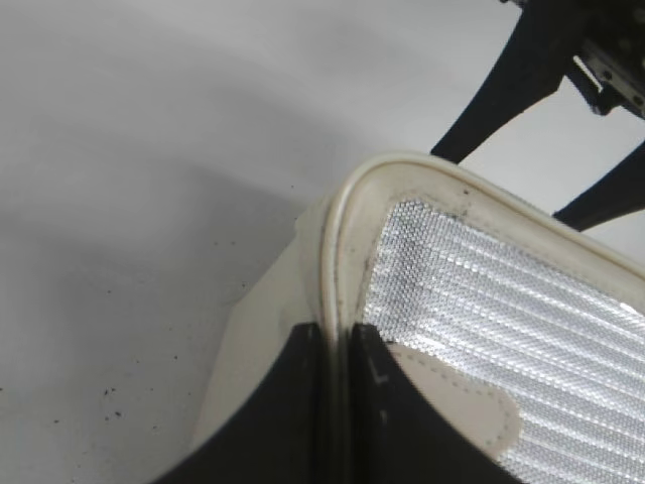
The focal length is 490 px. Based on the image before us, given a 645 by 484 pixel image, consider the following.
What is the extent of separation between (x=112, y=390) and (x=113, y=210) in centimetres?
8.6

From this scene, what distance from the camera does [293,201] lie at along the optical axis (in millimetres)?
283

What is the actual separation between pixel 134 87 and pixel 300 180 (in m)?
0.106

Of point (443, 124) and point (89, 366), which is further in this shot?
point (443, 124)

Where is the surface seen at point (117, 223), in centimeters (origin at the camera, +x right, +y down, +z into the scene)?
(-10.1, -0.1, 24.6)

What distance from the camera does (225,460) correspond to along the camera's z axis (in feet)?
0.219

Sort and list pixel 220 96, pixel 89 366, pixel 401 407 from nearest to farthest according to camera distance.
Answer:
pixel 401 407
pixel 89 366
pixel 220 96

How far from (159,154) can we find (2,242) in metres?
0.084

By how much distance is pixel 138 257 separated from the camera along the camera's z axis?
0.243 metres

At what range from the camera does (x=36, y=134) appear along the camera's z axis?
0.251m

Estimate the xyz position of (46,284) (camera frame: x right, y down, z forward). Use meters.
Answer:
(-0.124, 0.027, 0.225)

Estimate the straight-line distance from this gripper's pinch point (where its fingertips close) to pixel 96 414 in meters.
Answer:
0.146

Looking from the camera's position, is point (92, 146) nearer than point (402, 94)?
Yes

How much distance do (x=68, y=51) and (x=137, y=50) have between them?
1.42 inches

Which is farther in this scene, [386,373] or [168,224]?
[168,224]

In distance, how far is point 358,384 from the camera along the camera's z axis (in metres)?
0.095

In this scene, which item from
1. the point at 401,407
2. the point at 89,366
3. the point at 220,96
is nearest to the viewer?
the point at 401,407

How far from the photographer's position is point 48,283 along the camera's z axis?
0.741 ft

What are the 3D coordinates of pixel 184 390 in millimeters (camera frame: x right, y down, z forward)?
(-63, 76, 230)

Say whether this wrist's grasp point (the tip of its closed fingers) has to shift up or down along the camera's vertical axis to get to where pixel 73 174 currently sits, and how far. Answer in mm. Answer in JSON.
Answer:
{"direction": "up", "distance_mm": 57}

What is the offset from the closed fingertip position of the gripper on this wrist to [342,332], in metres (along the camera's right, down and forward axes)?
(0.002, -0.007, -0.007)

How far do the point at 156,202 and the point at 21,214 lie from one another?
0.196 feet

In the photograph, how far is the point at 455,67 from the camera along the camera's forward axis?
0.367 m

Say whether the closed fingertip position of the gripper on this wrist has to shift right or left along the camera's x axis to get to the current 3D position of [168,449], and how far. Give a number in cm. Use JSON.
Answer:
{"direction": "left", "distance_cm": 7.0}

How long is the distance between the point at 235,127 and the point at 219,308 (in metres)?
0.107

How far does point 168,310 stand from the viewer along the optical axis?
238 mm

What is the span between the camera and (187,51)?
11.78 inches
